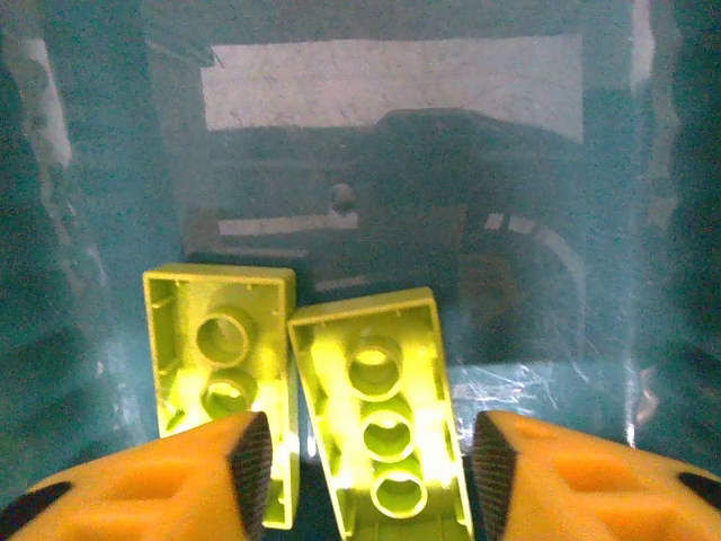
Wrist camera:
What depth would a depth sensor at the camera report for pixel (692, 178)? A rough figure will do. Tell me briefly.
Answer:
Looks like 85 mm.
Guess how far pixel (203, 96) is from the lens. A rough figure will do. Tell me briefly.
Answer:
Somewhere near 97 mm.
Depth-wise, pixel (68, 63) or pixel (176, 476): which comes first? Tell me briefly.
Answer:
Pixel (176, 476) is closest.
